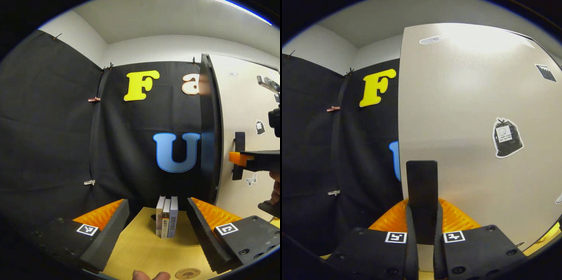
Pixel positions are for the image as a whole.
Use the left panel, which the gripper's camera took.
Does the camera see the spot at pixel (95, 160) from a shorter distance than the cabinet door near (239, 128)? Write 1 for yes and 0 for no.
0
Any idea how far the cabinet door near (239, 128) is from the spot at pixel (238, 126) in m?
0.006
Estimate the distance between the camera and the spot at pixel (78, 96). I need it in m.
0.770
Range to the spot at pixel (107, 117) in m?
0.912
